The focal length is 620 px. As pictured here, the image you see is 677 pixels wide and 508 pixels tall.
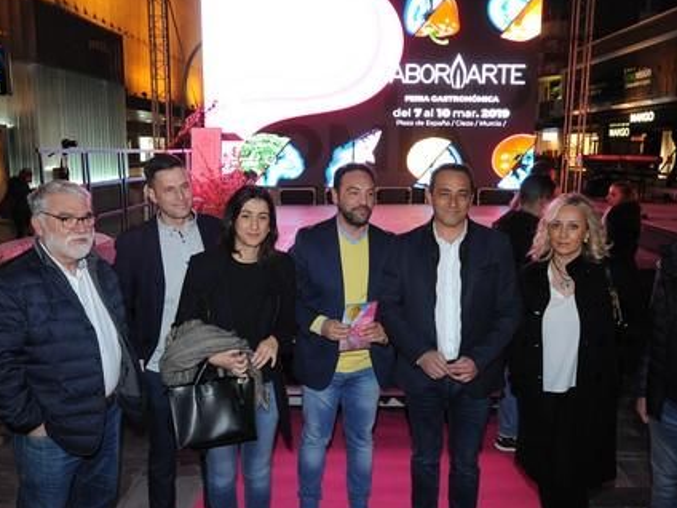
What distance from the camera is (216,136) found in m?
10.6

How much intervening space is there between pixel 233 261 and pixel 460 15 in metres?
10.7

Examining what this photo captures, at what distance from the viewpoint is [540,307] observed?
2.67 meters

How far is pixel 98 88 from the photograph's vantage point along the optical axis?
22585 mm

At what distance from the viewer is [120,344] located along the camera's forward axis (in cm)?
261

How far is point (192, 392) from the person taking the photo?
2569 mm

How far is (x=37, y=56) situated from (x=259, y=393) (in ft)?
61.1

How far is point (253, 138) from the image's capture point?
39.7 ft

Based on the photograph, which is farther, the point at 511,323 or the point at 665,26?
the point at 665,26

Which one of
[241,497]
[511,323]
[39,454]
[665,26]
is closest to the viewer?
[39,454]

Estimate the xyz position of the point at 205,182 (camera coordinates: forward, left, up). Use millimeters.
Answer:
(8953, 1914, 1019)

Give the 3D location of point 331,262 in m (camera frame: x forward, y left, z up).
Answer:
(2.88, 0.03, -0.04)

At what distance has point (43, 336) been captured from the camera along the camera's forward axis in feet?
7.46

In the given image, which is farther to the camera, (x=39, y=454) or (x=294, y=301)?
(x=294, y=301)

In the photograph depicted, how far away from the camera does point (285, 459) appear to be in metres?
4.16

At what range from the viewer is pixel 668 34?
31194mm

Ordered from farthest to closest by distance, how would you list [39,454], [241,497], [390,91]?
[390,91]
[241,497]
[39,454]

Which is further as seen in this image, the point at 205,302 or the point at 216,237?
the point at 216,237

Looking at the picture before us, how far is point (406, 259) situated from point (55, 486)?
1716mm

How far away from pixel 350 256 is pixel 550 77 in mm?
47152

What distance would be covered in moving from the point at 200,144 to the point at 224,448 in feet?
27.5

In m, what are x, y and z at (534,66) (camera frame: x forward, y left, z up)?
(12.07, -3.80, 3.64)

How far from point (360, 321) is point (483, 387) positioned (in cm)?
63
